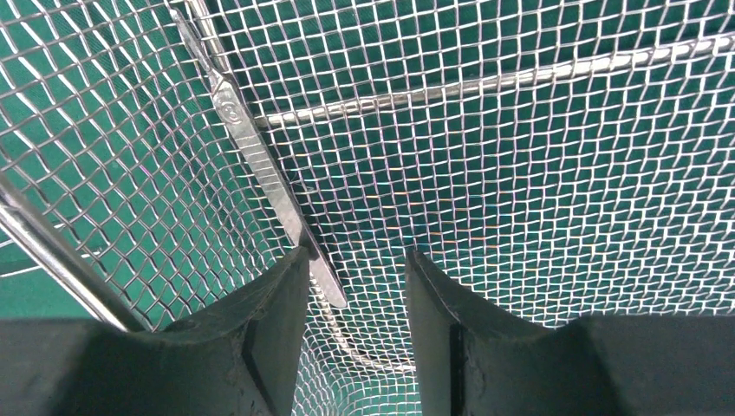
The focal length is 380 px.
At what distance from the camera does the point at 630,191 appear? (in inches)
Around 5.0 inches.
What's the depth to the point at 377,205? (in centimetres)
The depth is 13.8 centimetres.
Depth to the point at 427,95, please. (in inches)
It's roughly 4.4 inches from the lens.
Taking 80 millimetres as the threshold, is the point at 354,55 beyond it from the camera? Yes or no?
yes
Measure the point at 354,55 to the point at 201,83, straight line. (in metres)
Looks like 0.048 metres.
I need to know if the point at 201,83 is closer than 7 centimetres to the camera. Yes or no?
no
